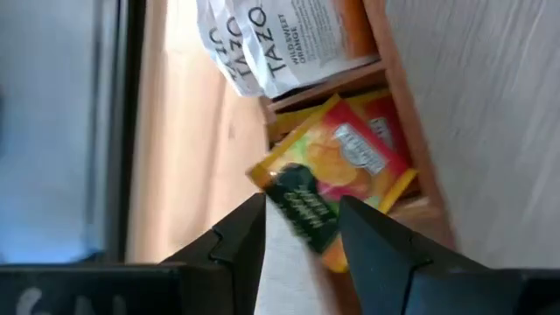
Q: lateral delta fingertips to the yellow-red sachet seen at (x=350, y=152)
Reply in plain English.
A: Close to 0.023 metres right.
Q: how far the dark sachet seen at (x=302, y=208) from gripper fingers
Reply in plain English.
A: It measures 0.025 metres.
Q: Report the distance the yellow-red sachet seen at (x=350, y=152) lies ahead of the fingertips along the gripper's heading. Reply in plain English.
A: That'd be 0.036 metres.
